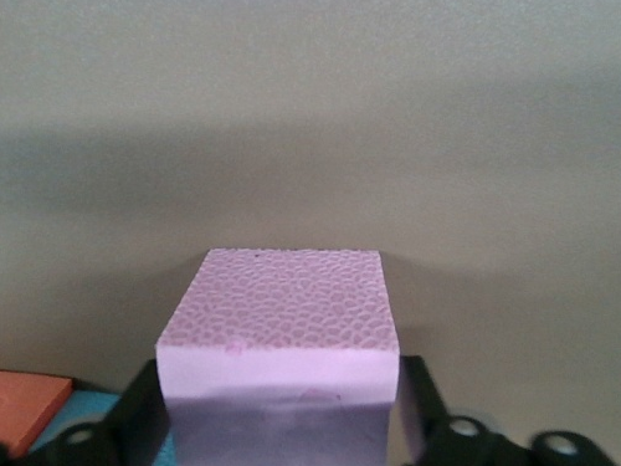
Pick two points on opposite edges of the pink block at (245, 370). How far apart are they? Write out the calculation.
Physical size ~ 5.7 cm
Opposite edges: (159, 370), (398, 370)
Size in pixels = 398 - 159 = 239 px
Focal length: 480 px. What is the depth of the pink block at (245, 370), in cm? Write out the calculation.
Distance = focal length * physical size / size in pixels = 480 * 5.7 / 239 = 11.4 cm
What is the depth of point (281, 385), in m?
0.11
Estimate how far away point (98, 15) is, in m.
0.15
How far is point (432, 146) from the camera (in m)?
0.15
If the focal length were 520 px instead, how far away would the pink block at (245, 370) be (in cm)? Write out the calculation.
Distance = focal length * physical size / size in pixels = 520 * 5.7 / 239 = 12.4 cm
